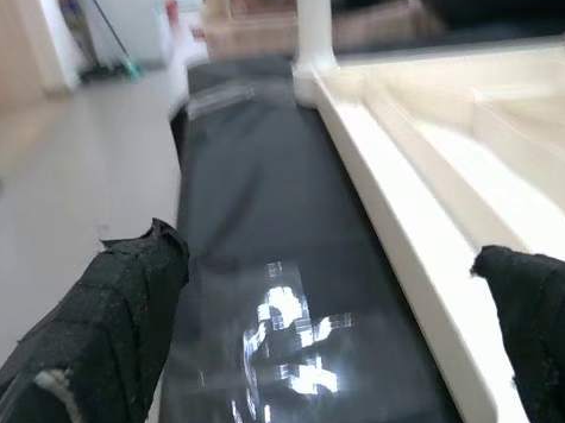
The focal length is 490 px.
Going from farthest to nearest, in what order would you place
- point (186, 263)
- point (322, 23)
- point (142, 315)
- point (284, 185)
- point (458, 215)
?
point (322, 23) > point (284, 185) > point (458, 215) > point (186, 263) > point (142, 315)

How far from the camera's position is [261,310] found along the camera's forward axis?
10.09 inches

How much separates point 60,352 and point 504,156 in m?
0.365

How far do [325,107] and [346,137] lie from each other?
0.101m

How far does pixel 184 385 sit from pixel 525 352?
0.169 meters

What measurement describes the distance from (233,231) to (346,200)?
3.28 inches

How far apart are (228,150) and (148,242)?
358mm

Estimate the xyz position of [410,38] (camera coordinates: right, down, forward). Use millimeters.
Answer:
(214, -288, 786)

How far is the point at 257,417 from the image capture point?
20.0 centimetres

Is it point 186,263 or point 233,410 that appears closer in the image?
point 186,263

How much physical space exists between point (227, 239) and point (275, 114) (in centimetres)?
23.4

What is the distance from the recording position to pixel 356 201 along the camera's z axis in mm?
341

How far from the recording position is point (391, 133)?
1.341ft

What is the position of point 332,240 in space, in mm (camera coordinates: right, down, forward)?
(32, 18, 304)

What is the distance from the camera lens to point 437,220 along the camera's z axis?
296mm

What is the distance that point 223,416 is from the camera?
203mm

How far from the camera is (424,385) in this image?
20.4 centimetres

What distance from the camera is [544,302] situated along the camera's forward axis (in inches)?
3.08

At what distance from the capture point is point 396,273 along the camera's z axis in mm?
266

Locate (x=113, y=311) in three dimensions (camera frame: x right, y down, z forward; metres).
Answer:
(-0.024, 0.014, 0.071)

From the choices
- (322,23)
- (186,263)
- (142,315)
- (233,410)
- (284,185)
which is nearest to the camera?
(142,315)

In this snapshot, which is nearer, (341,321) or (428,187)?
(341,321)

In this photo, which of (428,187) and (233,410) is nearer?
(233,410)
